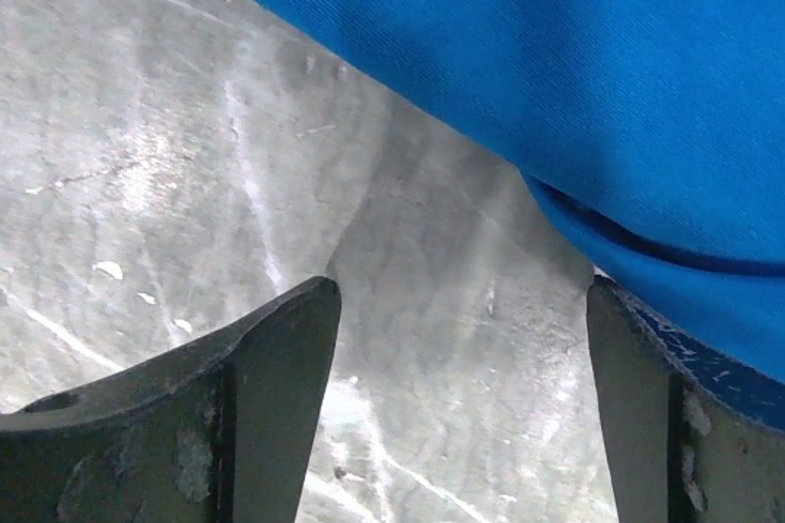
Right now, the cloth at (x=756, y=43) is 0.084 m from the gripper tips.
